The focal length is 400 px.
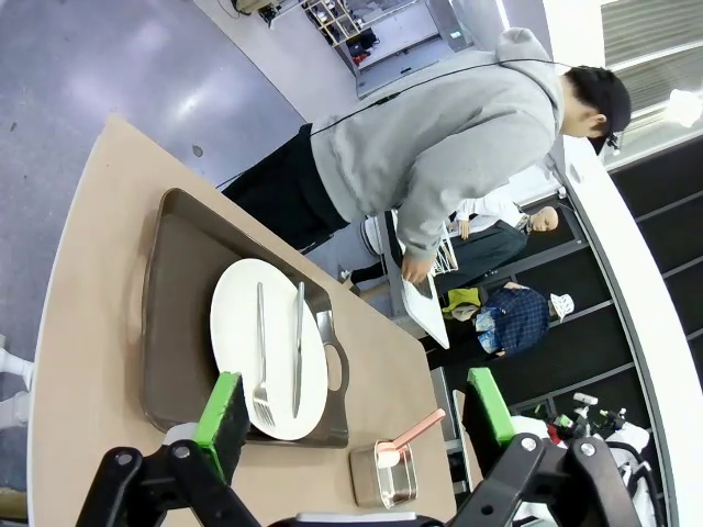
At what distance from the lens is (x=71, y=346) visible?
28.1 centimetres

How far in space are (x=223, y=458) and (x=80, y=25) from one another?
1.886 metres

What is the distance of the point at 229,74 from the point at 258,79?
422 millimetres

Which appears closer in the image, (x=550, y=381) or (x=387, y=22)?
(x=550, y=381)

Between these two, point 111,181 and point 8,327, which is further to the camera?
point 8,327

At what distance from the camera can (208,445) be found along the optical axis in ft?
0.325

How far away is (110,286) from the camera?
13.46 inches

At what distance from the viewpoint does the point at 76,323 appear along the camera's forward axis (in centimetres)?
29.3

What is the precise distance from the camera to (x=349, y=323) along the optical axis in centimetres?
83.5

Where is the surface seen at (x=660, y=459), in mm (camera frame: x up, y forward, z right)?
(-2026, 2962, 3299)

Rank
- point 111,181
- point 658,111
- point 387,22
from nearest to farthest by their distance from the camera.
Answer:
1. point 111,181
2. point 658,111
3. point 387,22

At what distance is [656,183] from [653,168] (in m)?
0.192

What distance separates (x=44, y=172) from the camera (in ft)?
3.142

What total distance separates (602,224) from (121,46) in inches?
171.46

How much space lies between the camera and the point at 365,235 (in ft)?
11.403

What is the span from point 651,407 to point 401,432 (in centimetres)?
388.3

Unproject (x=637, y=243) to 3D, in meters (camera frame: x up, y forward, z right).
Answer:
(0.274, 3.422, 3.002)

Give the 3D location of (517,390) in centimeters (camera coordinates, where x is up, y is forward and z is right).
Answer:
(-131.6, 395.3, 181.6)

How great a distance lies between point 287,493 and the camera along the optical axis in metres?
0.460

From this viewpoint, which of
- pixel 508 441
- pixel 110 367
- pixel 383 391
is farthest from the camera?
pixel 383 391

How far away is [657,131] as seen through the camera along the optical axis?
334.6 cm

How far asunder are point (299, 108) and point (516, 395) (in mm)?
3597
